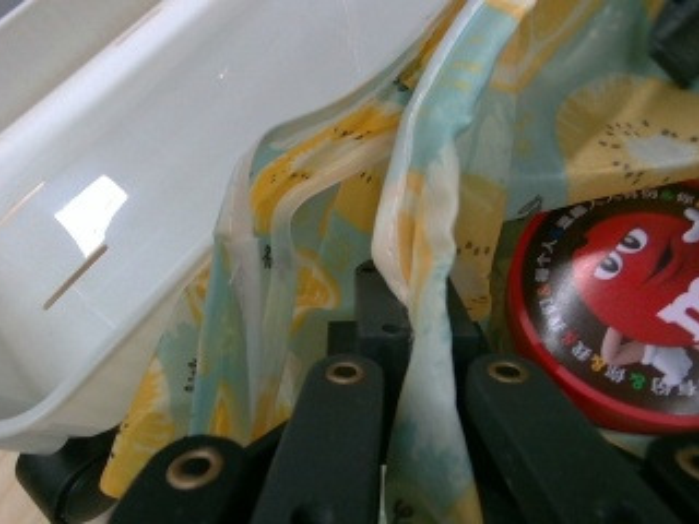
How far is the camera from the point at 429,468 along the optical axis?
2.71 inches

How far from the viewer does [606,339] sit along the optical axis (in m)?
0.11

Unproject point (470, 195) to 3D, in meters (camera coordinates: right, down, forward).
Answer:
(0.023, -0.013, 0.090)

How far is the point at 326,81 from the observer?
0.748 ft

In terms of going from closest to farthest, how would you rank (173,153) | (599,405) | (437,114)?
(437,114), (599,405), (173,153)

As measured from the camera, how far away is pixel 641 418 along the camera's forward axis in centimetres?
9.9

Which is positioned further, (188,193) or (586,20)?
(188,193)

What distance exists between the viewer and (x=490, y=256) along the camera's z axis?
9.8 cm

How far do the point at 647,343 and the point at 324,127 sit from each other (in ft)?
0.29

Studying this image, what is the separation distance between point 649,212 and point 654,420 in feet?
0.17

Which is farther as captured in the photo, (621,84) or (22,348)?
(22,348)

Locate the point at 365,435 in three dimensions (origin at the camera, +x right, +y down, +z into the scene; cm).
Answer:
(0.2, 2.1, 5.7)

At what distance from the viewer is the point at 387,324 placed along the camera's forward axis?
0.08 meters

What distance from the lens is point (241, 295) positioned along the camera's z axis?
10.6 centimetres

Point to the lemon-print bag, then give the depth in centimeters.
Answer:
(420,219), 8.2 centimeters

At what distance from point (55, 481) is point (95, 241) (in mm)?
96

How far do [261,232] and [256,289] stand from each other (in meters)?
0.01

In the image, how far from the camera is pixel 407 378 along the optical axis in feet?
0.24
